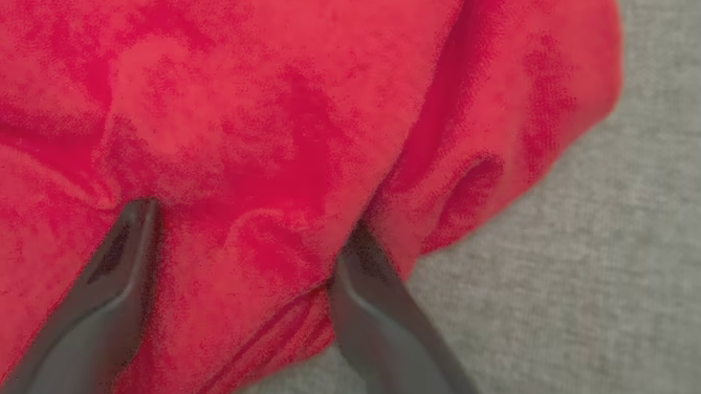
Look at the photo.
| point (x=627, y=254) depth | 8.6 centimeters |
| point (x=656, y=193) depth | 8.9 centimeters |
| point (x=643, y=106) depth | 9.5 centimeters |
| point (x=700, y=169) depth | 9.0 centimeters |
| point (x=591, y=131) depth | 9.5 centimeters |
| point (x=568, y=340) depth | 8.2 centimeters |
